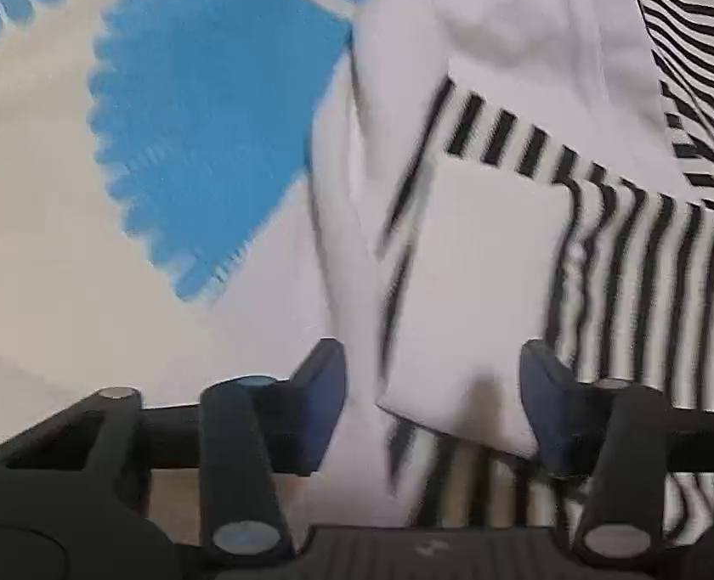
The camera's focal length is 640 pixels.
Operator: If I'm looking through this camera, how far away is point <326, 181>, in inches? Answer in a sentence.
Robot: Measured from the camera, point <326, 181> is 8.7 inches away.
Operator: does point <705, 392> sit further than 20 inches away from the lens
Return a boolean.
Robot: false
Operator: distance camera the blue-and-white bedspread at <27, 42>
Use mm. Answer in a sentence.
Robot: The blue-and-white bedspread at <27, 42> lies at roughly 221 millimeters from the camera.
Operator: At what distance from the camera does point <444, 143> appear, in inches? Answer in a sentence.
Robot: Looking through the camera, point <444, 143> is about 9.5 inches away.
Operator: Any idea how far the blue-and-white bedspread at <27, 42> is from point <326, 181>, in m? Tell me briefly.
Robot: Straight-line distance, the blue-and-white bedspread at <27, 42> to point <326, 181>: 0.141 meters.
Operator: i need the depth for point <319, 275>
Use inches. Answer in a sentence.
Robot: The camera is separated from point <319, 275> by 8.5 inches.
